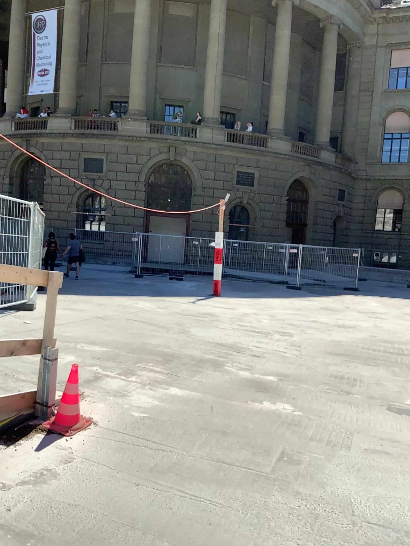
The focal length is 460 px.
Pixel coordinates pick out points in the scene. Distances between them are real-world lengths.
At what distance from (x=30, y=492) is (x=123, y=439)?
80cm

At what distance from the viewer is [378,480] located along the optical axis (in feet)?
9.57

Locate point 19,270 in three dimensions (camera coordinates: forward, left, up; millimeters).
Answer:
(3348, 1366, 4)

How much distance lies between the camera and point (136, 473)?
2846 mm

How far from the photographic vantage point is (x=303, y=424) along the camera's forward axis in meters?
3.64

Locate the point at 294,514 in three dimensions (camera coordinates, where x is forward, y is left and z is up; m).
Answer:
(2.53, -0.49, -1.34)

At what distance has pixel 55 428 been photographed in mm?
3320

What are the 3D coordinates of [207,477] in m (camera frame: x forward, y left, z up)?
(2.83, -0.01, -1.28)

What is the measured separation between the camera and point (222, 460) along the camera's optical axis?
9.98 feet

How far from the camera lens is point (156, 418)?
3.65 meters

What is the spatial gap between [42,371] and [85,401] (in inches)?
20.5

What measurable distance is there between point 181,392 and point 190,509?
5.43 ft

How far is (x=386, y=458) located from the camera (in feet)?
10.5

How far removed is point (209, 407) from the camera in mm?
3883

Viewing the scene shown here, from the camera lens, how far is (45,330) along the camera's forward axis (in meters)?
3.55
